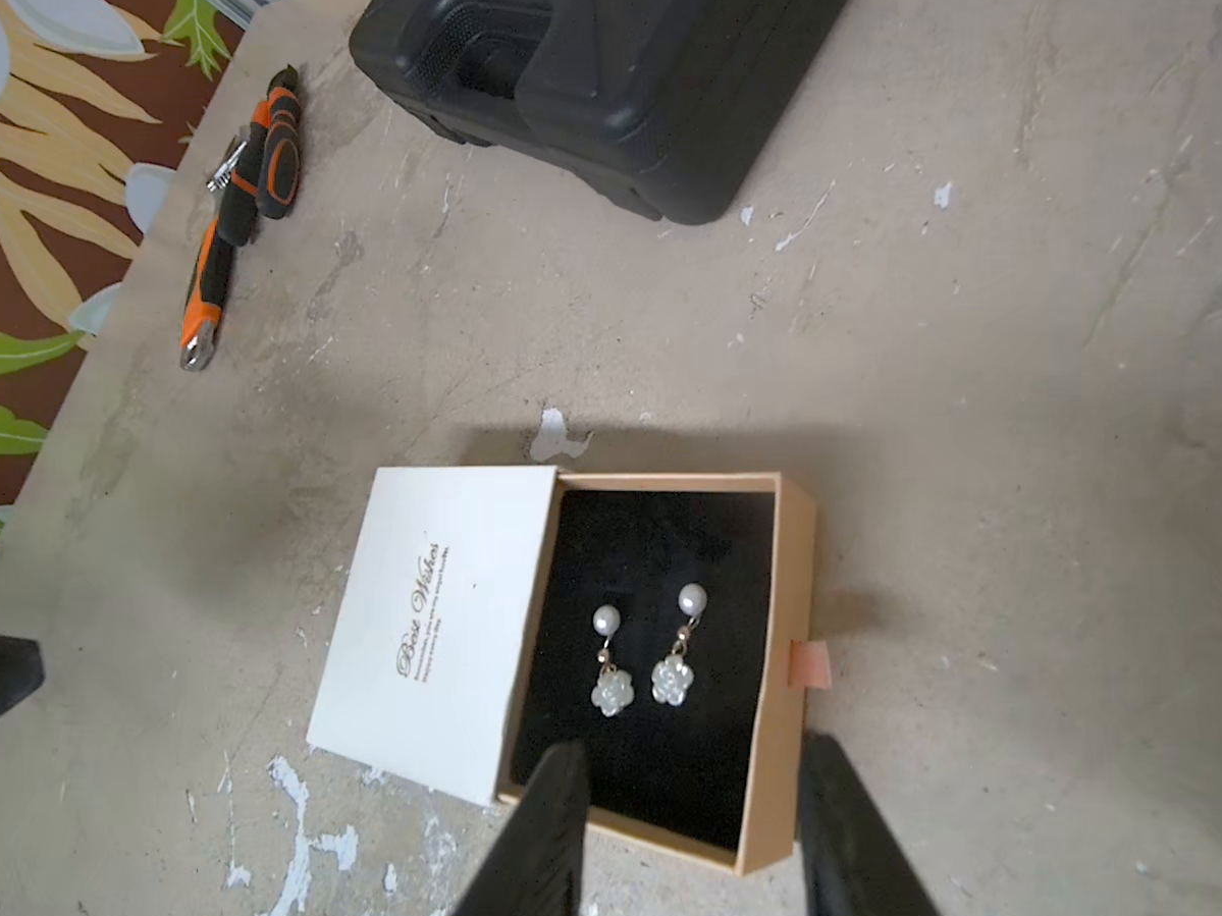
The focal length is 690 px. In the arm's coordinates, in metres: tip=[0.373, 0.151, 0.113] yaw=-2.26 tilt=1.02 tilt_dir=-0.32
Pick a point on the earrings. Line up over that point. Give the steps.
Earrings: pixel (675, 684)
Where the gripper would land: (893, 772)
Error right in the image ≈ -0.049 m
Error up in the image ≈ 0.019 m
Image right, in the arm's axes = (cos(yaw), sin(yaw)) = (cos(-2.26), sin(-2.26)) = (-0.636, -0.772)
Image up, in the arm's axes = (-sin(yaw), cos(yaw)) = (0.772, -0.636)
Move = error right × image right + error up × image up = -0.049 × (-0.636, -0.772) + 0.019 × (0.772, -0.636) = (0.046, 0.026) m
New position = tip + move = (0.373, 0.151) + (0.046, 0.026) = (0.419, 0.177) m
Length of the move = √(0.046² + 0.026²) = 0.053 m
Lined up already (within 0.02 m)? 0.053 ≥ 0.02, so no
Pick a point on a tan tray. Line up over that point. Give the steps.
Tan tray: pixel (782, 683)
Where the gripper would land: (893, 772)
Error right in the image ≈ -0.018 m
Error up in the image ≈ 0.019 m
Image right, in the arm's axes = (cos(yaw), sin(yaw)) = (cos(-2.26), sin(-2.26)) = (-0.636, -0.772)
Image up, in the arm's axes = (-sin(yaw), cos(yaw)) = (0.772, -0.636)
Move = error right × image right + error up × image up = -0.018 × (-0.636, -0.772) + 0.019 × (0.772, -0.636) = (0.026, 0.002) m
New position = tip + move = (0.373, 0.151) + (0.026, 0.002) = (0.399, 0.153) m
Length of the move = √(0.026² + 0.002²) = 0.026 m
Lined up already (within 0.02 m)? 0.026 ≥ 0.02, so no
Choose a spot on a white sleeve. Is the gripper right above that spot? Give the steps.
White sleeve: pixel (432, 630)
Where the gripper would land: (893, 772)
Error right in the image ≈ -0.134 m
Error up in the image ≈ 0.036 m
Image right, in the arm's axes = (cos(yaw), sin(yaw)) = (cos(-2.26), sin(-2.26)) = (-0.636, -0.772)
Image up, in the arm's axes = (-sin(yaw), cos(yaw)) = (0.772, -0.636)
Move = error right × image right + error up × image up = -0.134 × (-0.636, -0.772) + 0.036 × (0.772, -0.636) = (0.113, 0.081) m
New position = tip + move = (0.373, 0.151) + (0.113, 0.081) = (0.486, 0.232) m
Length of the move = √(0.113² + 0.081²) = 0.139 m
Lined up (within 0.02 m)? 0.139 ≥ 0.02, so no
